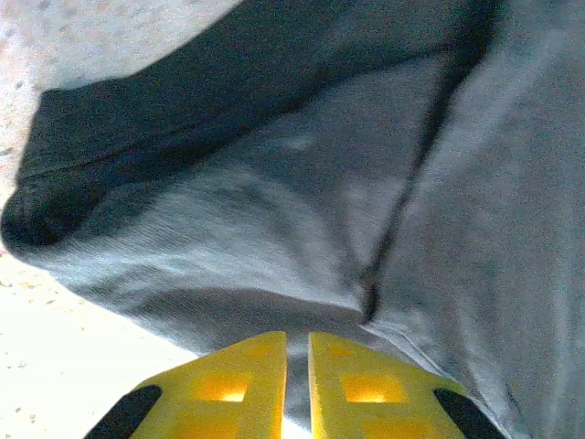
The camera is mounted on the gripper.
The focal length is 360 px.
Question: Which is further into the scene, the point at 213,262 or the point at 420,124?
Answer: The point at 420,124 is more distant.

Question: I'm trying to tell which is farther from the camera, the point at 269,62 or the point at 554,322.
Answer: The point at 554,322 is further away.

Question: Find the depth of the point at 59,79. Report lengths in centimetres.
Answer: The point at 59,79 sits about 10.9 centimetres away.

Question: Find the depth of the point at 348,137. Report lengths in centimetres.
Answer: Maybe 14.6 centimetres.

